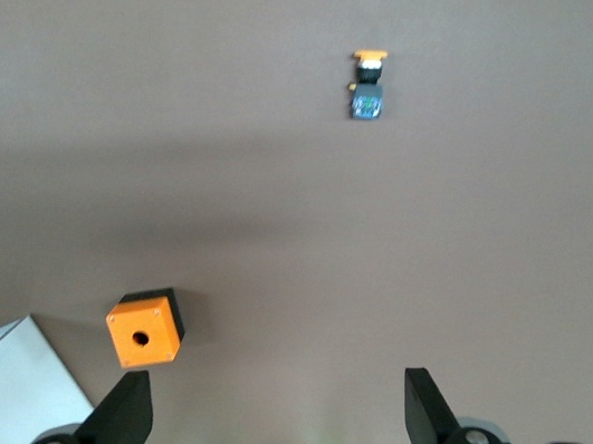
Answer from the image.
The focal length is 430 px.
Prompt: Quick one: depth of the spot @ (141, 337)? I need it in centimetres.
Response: 57.6

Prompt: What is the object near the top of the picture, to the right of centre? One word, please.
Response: Figurine

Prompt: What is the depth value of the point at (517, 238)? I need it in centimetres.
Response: 58.8

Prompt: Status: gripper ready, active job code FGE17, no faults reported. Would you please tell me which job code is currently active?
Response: The active job code is FGE17.

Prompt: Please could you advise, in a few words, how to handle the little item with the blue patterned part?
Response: Pinch it gently by its sides.

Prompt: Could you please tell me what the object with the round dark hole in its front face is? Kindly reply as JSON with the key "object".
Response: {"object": "orange and black box"}

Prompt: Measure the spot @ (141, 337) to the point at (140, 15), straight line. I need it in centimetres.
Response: 40.3

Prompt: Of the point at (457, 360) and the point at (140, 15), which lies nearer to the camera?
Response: point at (140, 15)

